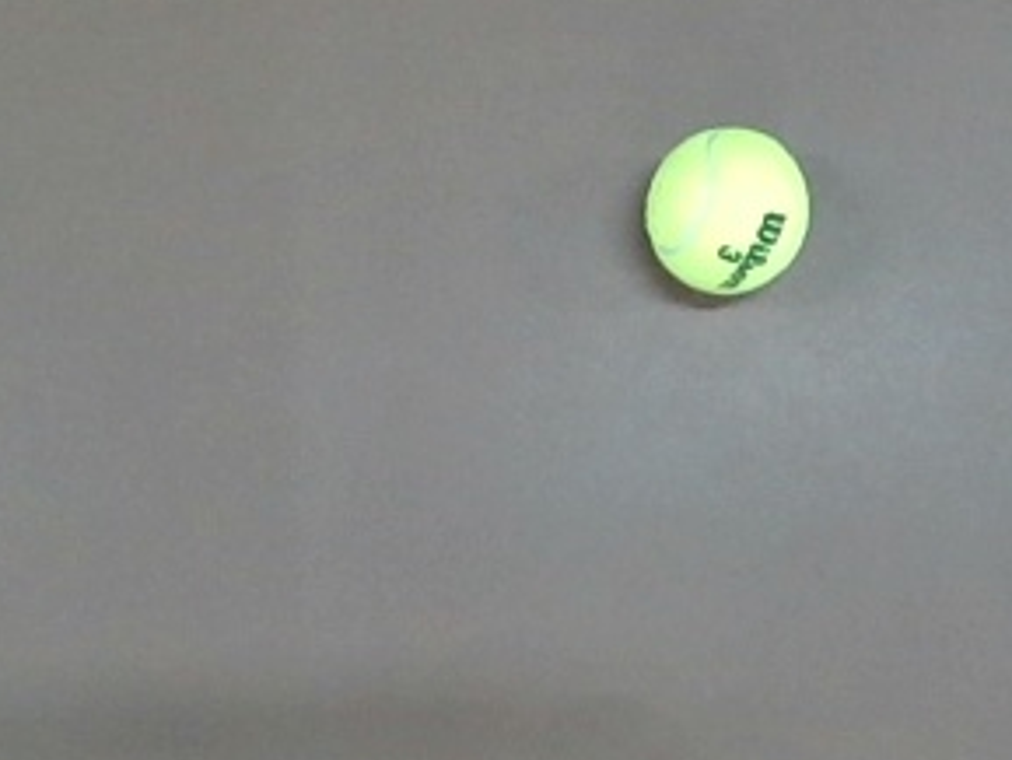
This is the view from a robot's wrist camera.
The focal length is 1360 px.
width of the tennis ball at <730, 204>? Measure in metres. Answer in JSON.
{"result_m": 0.066}
